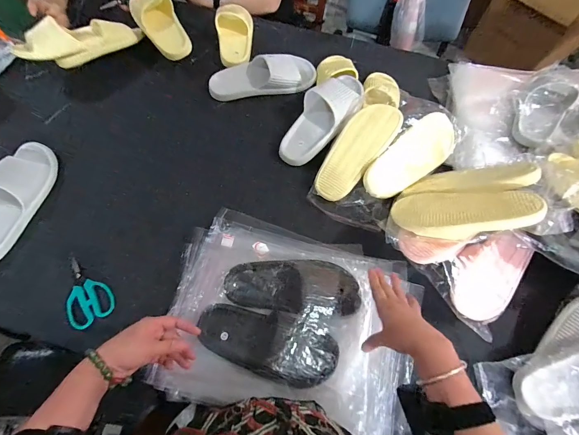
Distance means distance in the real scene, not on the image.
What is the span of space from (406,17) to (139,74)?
1044 mm

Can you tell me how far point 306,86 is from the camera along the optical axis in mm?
813

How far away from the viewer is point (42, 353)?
37.50 inches

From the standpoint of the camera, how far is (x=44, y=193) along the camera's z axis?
27.38 inches

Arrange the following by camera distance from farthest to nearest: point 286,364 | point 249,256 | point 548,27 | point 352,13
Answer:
1. point 548,27
2. point 352,13
3. point 249,256
4. point 286,364

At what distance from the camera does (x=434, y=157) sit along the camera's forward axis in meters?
0.705

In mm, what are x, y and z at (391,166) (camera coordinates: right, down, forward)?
(230, -116, 682)

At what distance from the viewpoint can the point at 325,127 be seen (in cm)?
75.2

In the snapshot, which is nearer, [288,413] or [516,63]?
[288,413]

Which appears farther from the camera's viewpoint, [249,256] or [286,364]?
[249,256]

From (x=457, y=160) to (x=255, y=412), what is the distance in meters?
0.662

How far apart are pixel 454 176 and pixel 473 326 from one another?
11.77 inches

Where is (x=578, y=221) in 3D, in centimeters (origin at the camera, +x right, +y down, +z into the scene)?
(55.4, 0.8, 58.0)

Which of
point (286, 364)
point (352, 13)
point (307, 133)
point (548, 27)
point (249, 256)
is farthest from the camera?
point (548, 27)

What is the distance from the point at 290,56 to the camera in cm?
80.9

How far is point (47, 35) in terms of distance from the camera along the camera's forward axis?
0.747 metres

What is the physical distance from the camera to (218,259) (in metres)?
0.639

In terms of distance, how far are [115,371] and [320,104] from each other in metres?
0.666

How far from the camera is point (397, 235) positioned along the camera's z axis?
597 mm

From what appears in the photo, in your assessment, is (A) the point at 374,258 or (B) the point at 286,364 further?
(A) the point at 374,258

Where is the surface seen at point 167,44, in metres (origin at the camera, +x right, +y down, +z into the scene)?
(-0.314, -0.446, 0.779)

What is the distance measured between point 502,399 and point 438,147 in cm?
51.0

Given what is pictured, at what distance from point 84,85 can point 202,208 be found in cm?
47.6
